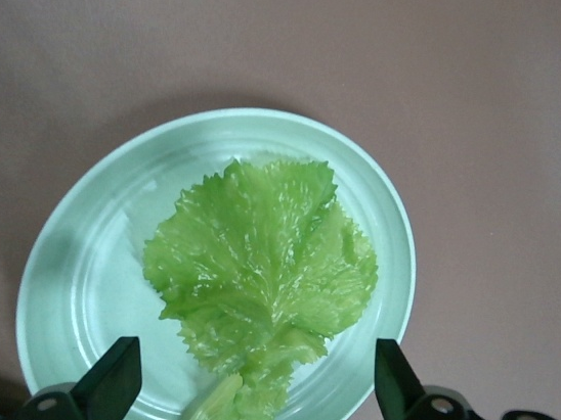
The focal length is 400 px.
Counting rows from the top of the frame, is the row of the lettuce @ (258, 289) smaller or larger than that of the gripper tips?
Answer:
smaller
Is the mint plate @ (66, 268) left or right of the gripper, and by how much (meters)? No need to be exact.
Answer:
left 0.08
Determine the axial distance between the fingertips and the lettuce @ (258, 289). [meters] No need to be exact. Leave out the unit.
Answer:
0.04
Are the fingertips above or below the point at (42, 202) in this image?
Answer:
below
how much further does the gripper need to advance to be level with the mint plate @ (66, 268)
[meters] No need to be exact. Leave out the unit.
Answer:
0.01
